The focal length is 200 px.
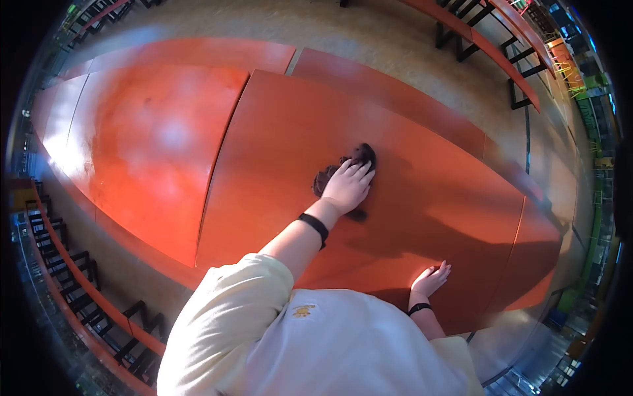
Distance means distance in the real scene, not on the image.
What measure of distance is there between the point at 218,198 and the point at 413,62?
65.24 inches

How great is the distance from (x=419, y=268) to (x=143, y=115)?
1.037 metres

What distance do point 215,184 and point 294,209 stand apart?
22.1 cm

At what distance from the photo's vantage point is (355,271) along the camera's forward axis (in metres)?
0.517

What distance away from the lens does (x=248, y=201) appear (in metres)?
0.483

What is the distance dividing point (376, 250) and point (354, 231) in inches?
3.23

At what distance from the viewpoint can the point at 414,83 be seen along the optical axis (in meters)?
1.276

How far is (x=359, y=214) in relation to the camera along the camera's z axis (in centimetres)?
50.2

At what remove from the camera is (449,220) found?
1.727 ft

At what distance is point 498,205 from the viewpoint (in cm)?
54.9

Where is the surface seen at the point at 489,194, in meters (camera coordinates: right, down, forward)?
(0.607, 0.010, 0.536)

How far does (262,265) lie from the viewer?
289 mm

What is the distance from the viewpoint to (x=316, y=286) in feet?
1.737

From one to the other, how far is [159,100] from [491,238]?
128.3 centimetres

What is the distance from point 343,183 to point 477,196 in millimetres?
486

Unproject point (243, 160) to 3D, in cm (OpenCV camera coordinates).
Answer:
(-18.8, -7.8, 47.8)

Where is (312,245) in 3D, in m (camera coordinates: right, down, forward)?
(-0.013, 0.102, 0.380)

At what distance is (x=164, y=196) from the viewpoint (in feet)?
1.544
